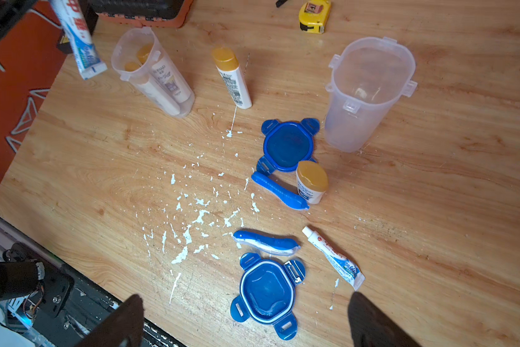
Q1. The blue lid at (287, 142) on the left side of the tool? Return a boolean.
A1. false

Q2. How far away along the pointing direction is the blue lid at (287, 142) from the gripper fingertips in cm?
A2. 30.3 cm

